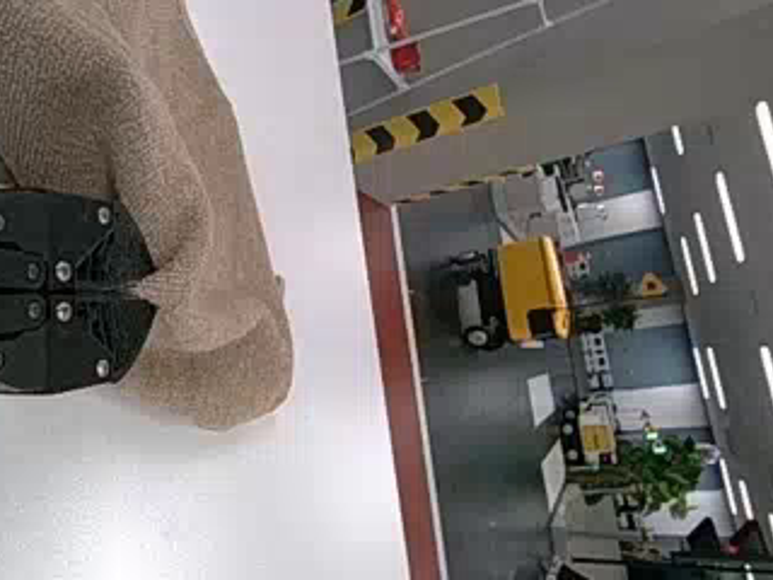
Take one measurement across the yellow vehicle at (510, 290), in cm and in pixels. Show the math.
Physical size ≈ 71.5 cm
Opposite edges: (503, 245), (519, 341)
Size in pixels = √((519 - 503)² + (341 - 245)²) = 97 px
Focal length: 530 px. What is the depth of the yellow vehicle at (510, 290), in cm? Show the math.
Distance from the camera = focal length × physical size / size in pixels = 530 × 71.5 / 97 = 390.7 cm
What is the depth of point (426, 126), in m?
2.101
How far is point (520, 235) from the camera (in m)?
7.279
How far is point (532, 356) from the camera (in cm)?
694.2
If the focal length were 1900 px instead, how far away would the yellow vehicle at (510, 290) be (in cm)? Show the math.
Distance from the camera = focal length × physical size / size in pixels = 1900 × 71.5 / 97 = 1400.5 cm
